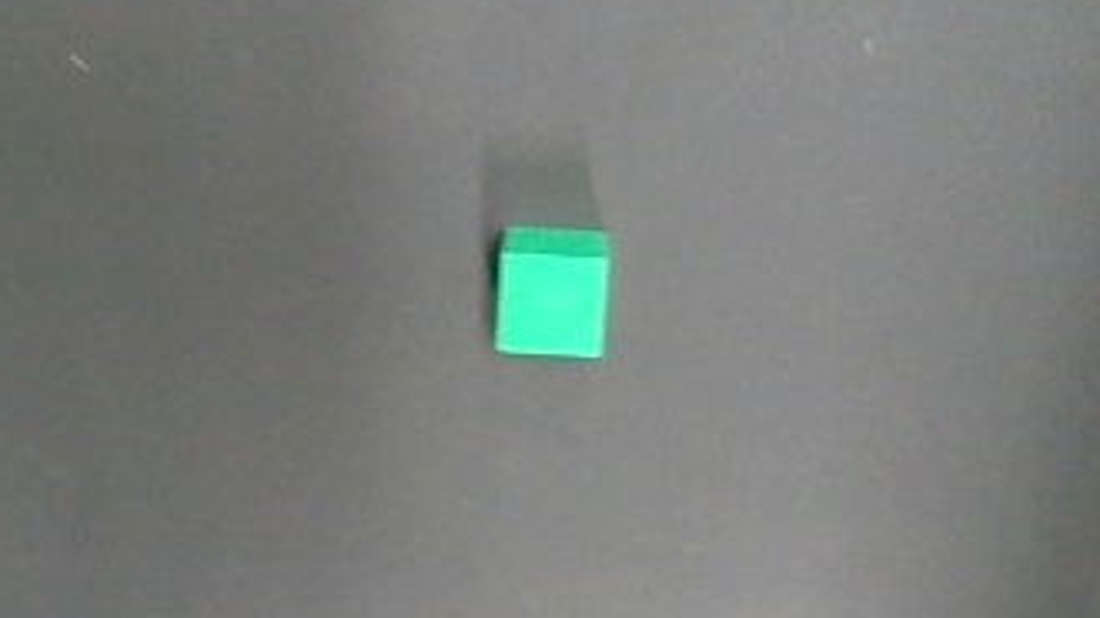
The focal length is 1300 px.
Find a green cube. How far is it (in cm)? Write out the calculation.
Location: (553, 268)
Opposite edges: (550, 356), (556, 229)
Apparent size = sqrt((556 - 550)**2 + (356 - 229)**2) = 127 px
Actual size ~ 4.3 cm
Depth = focal length * actual size / apparent size = 1300 * 4.3 / 127 = 44.0 cm
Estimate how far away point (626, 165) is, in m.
0.445
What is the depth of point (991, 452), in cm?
48.0
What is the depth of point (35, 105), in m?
0.450
